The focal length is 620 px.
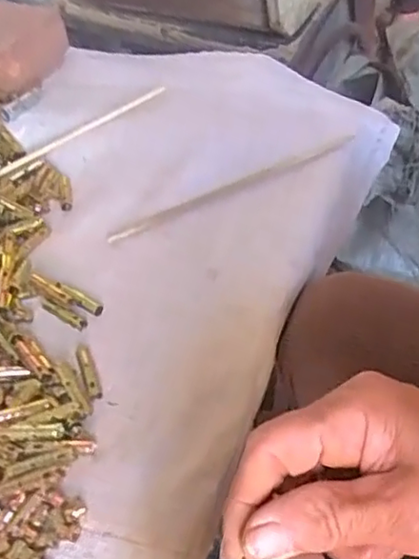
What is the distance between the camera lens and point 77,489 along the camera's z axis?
372 mm

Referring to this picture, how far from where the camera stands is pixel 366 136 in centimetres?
54.0

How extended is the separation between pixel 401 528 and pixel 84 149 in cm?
44.8

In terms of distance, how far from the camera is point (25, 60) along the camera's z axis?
24.49 inches

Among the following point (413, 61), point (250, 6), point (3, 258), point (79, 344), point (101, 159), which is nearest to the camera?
point (79, 344)

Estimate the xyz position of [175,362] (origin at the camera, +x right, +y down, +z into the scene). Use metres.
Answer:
(-0.021, 0.054, 0.408)

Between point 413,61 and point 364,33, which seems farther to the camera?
point 364,33

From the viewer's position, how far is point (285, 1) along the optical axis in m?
0.835

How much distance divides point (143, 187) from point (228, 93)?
0.123 metres

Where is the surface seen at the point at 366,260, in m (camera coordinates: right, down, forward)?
(0.215, -0.026, 0.830)

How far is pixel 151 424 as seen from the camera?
1.258 feet

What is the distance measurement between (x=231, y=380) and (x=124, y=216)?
0.186m

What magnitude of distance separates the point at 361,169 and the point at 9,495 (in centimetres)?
36.4

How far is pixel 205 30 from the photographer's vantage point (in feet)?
3.060

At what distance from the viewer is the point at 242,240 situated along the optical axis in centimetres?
45.8

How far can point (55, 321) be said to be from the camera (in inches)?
17.93

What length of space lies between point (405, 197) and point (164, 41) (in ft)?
1.505

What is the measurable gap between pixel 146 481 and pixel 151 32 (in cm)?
78.6

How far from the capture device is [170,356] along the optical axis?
0.412 m

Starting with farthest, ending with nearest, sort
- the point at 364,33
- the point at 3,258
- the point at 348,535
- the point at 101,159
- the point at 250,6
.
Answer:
the point at 364,33, the point at 250,6, the point at 101,159, the point at 3,258, the point at 348,535

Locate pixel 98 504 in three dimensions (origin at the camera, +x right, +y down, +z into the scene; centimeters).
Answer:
(-6.2, 12.8, 36.2)

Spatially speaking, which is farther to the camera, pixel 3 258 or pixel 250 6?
pixel 250 6

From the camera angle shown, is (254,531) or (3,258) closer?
(254,531)
